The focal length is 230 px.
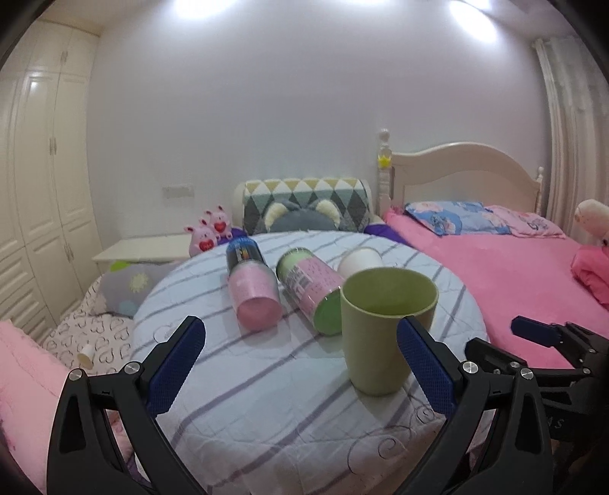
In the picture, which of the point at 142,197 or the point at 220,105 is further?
the point at 142,197

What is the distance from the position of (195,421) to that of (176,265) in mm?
1045

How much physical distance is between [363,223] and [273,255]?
803 mm

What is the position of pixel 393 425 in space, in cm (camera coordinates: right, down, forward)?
(7.9, 14.5, 14.3)

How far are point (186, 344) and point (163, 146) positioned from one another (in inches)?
62.12

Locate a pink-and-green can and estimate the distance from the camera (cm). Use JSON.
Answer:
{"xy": [310, 291], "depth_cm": 25.8}

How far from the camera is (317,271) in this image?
0.28 m

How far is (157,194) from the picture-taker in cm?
135.6

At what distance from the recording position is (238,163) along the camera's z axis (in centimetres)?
128.8

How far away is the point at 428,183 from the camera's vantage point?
1281mm

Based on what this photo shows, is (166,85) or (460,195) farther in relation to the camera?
(460,195)

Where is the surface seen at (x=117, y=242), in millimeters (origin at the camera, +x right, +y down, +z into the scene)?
(-1429, -65, 1436)

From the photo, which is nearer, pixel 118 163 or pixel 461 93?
pixel 461 93

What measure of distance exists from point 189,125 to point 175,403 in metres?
1.48

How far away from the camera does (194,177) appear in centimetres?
131.7

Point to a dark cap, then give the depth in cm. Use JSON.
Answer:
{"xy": [243, 252], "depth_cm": 35.0}

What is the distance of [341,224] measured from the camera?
1.11 metres

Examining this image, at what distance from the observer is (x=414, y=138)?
47.36 inches

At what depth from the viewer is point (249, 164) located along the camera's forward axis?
1.29 metres
